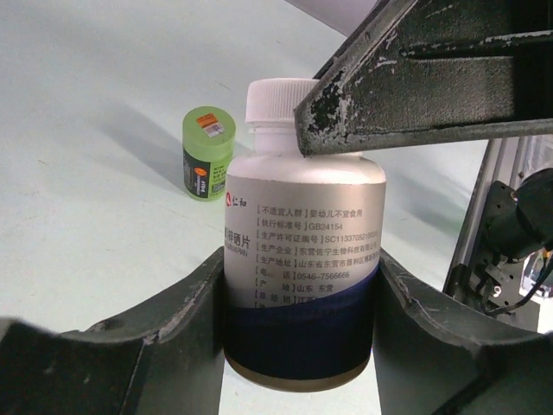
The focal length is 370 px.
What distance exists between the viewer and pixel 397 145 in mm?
97

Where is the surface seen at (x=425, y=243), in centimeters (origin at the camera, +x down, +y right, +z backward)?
(4.7, 19.6, -47.3)

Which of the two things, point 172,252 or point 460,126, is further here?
point 172,252

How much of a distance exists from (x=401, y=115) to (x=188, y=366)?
80 millimetres

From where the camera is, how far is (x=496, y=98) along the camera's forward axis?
95mm

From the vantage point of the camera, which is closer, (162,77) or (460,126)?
(460,126)

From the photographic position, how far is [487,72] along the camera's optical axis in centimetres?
9.4

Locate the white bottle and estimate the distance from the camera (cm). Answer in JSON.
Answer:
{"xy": [303, 224], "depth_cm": 10.3}

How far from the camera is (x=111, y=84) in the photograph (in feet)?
1.608

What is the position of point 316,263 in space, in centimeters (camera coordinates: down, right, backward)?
(1.6, 1.2, -10.5)

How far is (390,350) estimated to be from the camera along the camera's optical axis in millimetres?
103

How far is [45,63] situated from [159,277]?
318 millimetres

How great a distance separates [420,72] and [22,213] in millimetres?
419

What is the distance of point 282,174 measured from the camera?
4.01 inches

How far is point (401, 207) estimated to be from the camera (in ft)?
1.613

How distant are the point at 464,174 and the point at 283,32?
14.50 inches

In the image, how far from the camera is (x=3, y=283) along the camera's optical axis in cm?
35.9
